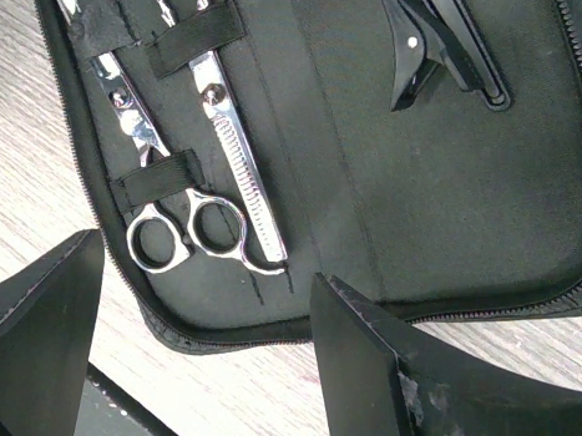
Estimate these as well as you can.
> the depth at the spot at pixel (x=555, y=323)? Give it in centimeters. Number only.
21.0
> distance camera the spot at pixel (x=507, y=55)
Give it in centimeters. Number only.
16.6
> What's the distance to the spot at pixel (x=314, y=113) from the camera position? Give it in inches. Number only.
8.2
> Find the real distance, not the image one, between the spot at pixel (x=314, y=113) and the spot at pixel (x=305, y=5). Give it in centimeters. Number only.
3.9
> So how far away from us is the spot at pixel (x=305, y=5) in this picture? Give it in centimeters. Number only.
19.9
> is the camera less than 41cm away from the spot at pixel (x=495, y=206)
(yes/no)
Yes.
